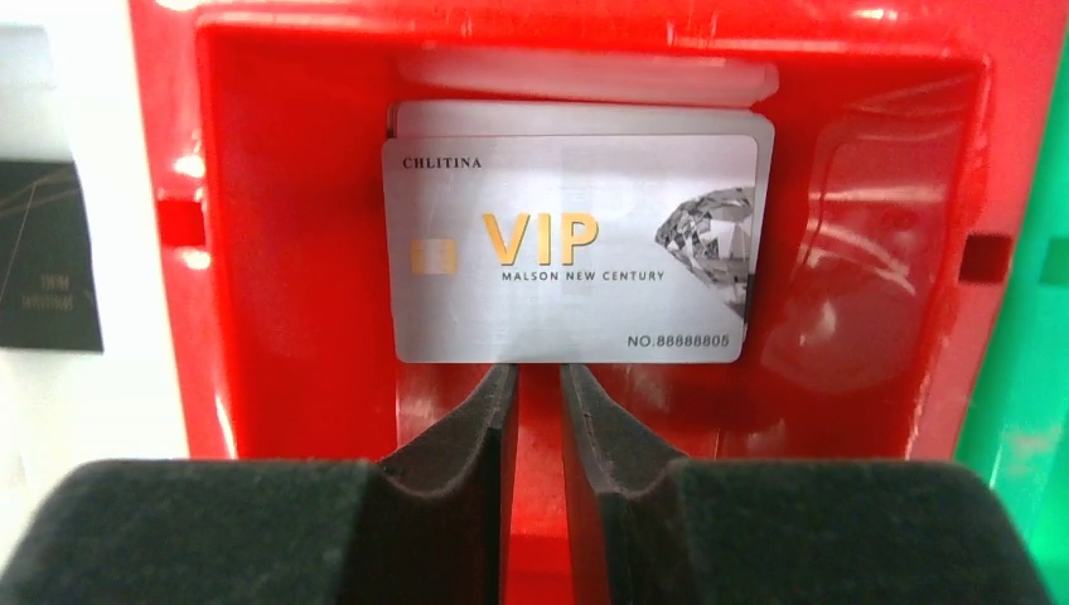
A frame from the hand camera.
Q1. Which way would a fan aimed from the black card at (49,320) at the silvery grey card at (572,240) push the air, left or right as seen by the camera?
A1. right

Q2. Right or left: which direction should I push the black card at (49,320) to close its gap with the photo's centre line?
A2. right

